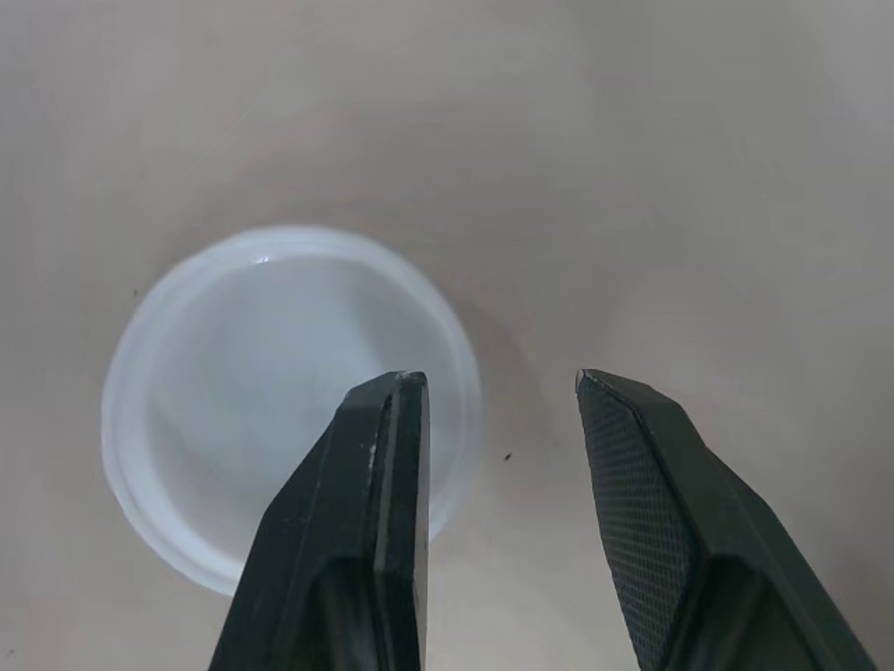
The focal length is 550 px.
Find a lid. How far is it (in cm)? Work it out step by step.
Position in the image: (252, 364)
Edges: (103, 451), (471, 348)
Size in the image = √((471 - 103)² + (451 - 348)²) = 382 px
Actual size ≈ 6.8 cm
Distance from the camera = focal length · actual size / size in the image = 550 · 6.8 / 382 = 9.8 cm
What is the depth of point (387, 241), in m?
0.103
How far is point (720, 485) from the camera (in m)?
0.064
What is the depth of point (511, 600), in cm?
8.2
